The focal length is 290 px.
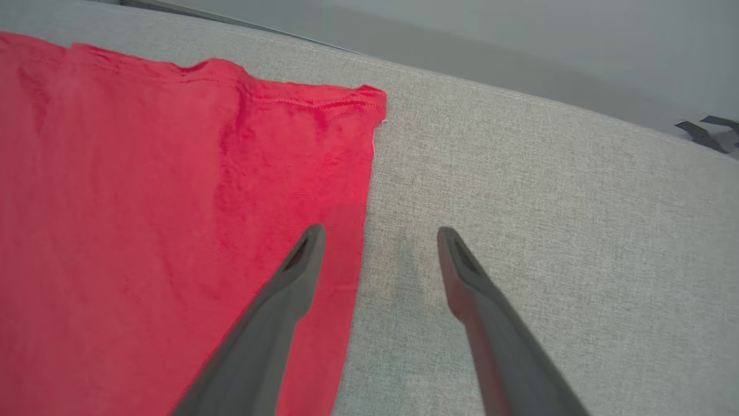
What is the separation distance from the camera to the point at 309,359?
0.173m

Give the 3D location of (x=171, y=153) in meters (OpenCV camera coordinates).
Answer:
(-0.133, -0.036, 0.186)

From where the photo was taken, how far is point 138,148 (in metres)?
0.186

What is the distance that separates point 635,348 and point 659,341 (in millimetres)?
22

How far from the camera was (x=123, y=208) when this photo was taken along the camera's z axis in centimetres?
17.7

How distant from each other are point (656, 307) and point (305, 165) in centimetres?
27.2

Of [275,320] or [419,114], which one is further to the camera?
[419,114]

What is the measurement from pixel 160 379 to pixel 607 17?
19.38 inches

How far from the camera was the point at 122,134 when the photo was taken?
187 millimetres

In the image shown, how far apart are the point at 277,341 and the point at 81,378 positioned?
0.628 feet

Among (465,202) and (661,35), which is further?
(661,35)

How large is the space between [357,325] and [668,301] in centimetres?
22.8

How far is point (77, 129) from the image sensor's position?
0.183m

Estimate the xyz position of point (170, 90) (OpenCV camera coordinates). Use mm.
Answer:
(-141, -83, 196)

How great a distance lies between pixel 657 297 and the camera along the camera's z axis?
0.196 meters

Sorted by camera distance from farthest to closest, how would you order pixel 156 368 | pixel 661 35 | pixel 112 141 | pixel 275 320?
pixel 661 35 → pixel 112 141 → pixel 156 368 → pixel 275 320

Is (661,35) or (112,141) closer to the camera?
(112,141)

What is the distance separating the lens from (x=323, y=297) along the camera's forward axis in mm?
178

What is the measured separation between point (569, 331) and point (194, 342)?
240 millimetres

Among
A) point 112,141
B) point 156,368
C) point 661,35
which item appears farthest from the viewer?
point 661,35

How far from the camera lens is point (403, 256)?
18.6 centimetres

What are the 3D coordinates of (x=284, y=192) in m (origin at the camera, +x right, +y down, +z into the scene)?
(-0.057, -0.010, 0.189)

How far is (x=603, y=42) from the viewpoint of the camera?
0.308 m
